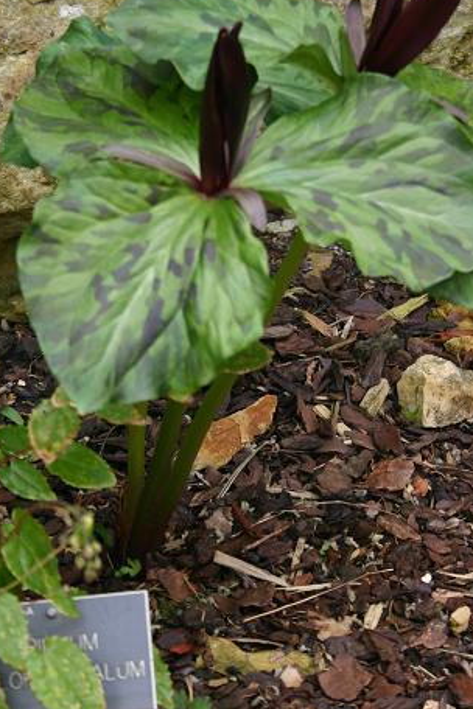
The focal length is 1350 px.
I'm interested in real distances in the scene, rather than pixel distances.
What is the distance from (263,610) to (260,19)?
103 cm

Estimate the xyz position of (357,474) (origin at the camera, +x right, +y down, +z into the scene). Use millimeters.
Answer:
(240, 240, 2683)

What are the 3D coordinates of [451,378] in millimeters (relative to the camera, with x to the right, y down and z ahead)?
(453, 51, 2827)

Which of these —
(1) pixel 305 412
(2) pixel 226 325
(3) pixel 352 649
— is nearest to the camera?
(2) pixel 226 325

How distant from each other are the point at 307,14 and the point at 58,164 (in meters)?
0.49

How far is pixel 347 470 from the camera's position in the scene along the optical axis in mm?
2685

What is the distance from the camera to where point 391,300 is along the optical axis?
3113 mm

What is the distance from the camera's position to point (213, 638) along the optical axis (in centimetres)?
234

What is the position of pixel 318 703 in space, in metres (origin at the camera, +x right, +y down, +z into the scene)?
(0.14, 0.58, 2.26)

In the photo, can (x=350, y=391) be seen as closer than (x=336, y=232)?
No

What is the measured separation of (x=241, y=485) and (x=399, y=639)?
1.48ft

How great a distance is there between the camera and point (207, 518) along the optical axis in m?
2.56

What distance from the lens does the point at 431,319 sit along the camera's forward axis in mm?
3068

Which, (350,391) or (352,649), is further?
(350,391)

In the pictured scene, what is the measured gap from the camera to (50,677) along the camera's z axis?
1.84 metres

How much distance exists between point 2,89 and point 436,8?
1086 mm

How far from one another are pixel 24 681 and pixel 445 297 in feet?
2.69

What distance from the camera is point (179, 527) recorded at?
8.29 feet

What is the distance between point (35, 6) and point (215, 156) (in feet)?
3.42

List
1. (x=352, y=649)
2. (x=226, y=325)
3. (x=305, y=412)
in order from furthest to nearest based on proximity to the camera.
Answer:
(x=305, y=412) → (x=352, y=649) → (x=226, y=325)

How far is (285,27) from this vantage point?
2104 millimetres

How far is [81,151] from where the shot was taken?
1.96 metres

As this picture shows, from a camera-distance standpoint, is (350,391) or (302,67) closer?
(302,67)
